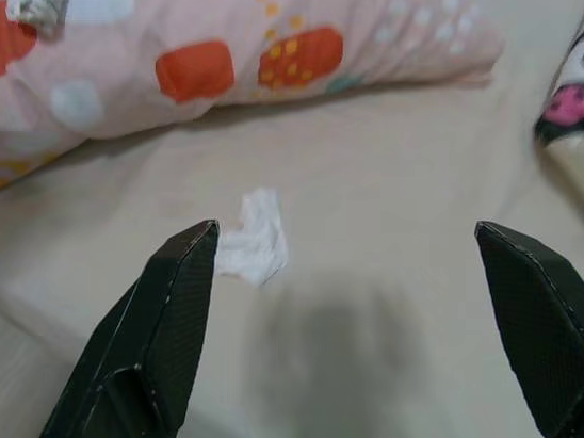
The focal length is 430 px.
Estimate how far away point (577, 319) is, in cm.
7.2
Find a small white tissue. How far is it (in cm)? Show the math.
Pixel: (252, 252)
Edges: (251, 193), (251, 282)
Apparent span = 282 - 193 = 89 px
True span ≈ 7.4 cm
Depth = focal length * true span / apparent span = 430 * 7.4 / 89 = 35.8 cm
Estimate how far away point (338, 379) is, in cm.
29.7
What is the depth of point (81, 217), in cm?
36.7
